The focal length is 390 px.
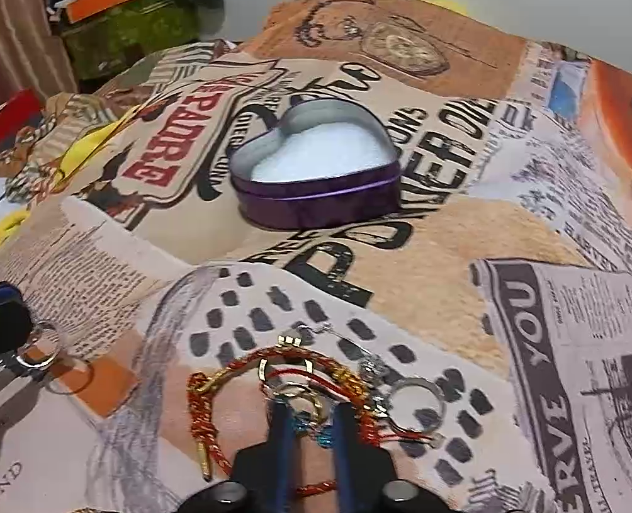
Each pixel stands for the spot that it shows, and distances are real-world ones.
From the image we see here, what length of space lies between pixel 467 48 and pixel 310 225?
53.5cm

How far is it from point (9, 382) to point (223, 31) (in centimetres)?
181.1

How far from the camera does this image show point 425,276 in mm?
167

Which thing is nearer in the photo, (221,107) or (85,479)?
(85,479)

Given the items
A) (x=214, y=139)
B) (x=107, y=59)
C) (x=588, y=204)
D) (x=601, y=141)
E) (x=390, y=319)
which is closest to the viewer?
(x=390, y=319)

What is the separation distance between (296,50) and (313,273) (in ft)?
1.41

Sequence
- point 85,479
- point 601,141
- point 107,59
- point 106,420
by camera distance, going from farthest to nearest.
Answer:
point 107,59, point 601,141, point 106,420, point 85,479

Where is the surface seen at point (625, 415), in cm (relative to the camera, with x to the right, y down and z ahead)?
(15.6, 7.0, 13.5)

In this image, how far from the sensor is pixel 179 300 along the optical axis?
0.16m

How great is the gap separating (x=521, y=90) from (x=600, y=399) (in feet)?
1.68

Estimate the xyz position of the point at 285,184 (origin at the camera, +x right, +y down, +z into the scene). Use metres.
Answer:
(-0.016, -0.039, 0.209)

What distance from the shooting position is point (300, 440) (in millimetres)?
117

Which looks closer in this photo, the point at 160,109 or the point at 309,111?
the point at 309,111

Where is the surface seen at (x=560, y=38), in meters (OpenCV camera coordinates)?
(0.798, -0.766, 0.952)

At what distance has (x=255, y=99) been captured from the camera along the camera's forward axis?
12.58 inches

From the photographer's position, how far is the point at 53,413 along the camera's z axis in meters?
0.11

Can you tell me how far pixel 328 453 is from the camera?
0.371 ft

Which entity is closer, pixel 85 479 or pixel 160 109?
pixel 85 479

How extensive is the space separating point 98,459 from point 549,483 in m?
0.16

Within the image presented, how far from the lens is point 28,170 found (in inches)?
25.39

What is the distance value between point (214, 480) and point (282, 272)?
0.303ft

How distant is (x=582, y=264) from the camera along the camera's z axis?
18.8cm

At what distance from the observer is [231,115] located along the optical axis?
1.024 feet
